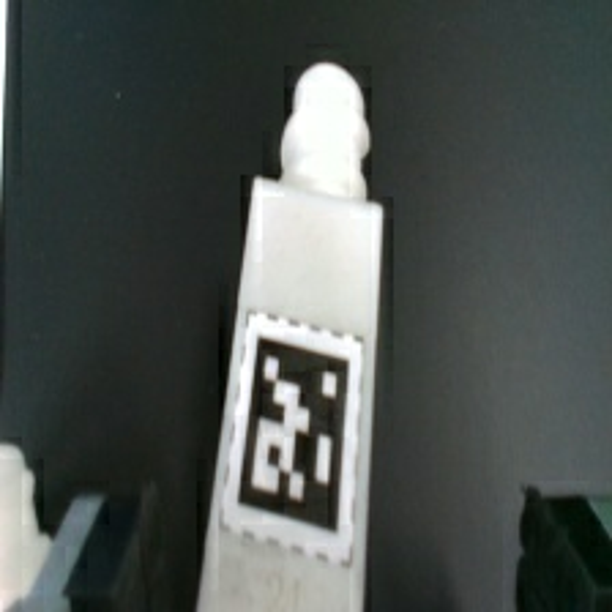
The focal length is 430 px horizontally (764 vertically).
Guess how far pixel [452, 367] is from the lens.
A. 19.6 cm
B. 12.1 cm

B

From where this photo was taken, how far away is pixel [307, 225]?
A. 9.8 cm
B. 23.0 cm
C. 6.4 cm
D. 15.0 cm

A

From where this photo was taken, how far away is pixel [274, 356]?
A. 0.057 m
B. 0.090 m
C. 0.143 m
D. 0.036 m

B

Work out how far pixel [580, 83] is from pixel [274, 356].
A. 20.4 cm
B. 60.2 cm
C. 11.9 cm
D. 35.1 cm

C

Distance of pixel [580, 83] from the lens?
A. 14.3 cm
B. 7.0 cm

A

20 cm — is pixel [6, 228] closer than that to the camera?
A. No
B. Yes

B

